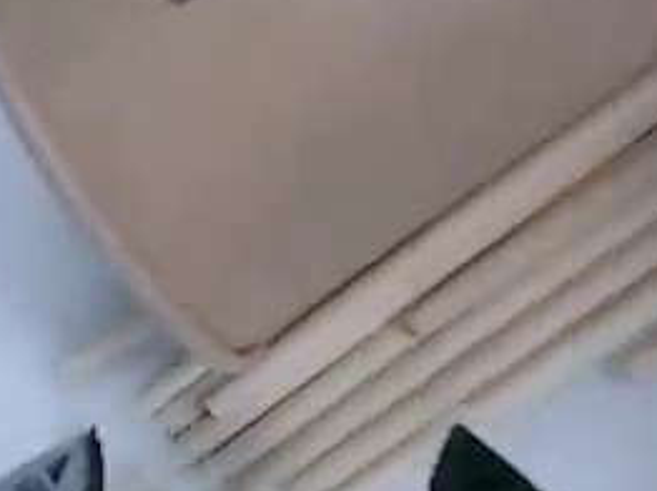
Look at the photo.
How far into the scene is the cup at <372, 13>, counting from the camera?
12.8 cm
How far into the scene is the chopsticks at <575, 264>, counting from the camera?
18.0 cm
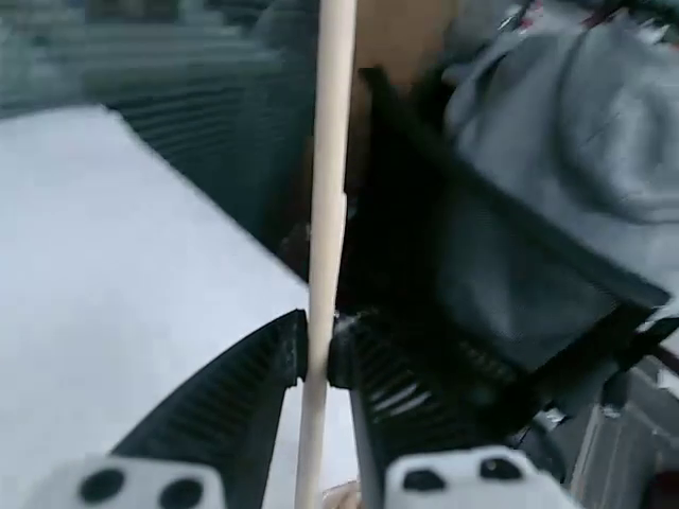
How far into the scene is pixel <353, 290>, counting from the camera?
88.1 cm
How far into the scene is pixel <524, 71>, counting from the camera?
73.0 cm
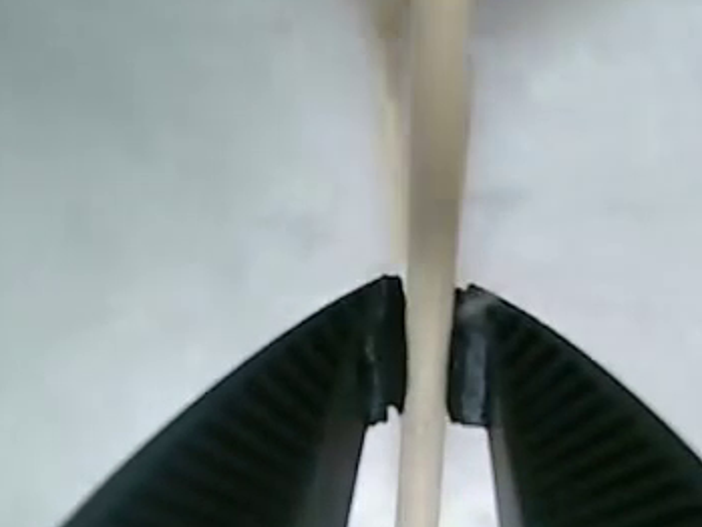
How far into the scene is pixel <308, 69>, counting from the camera?
15.1 cm
How far into the scene is pixel <336, 453>, counting from the camera?
11.1 cm
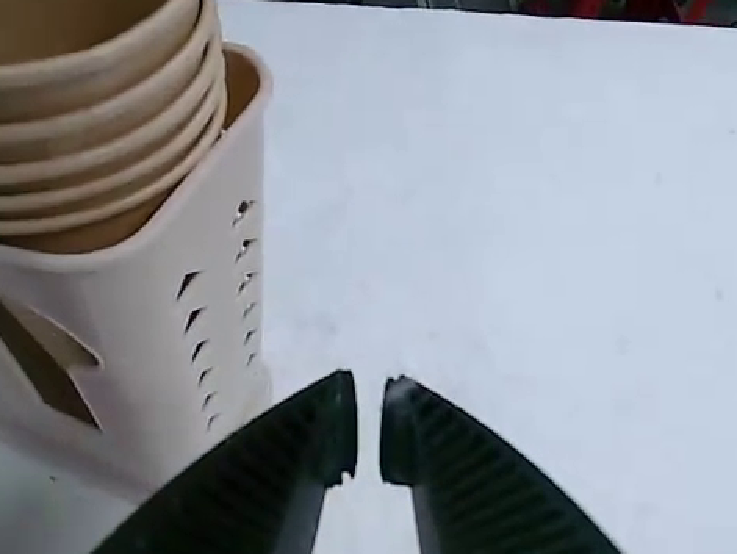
How far into the scene is pixel <485, 462>, counting from the camera?
10.9 cm
How far into the scene is pixel <374, 327>, counting from the camera?
31.7 cm
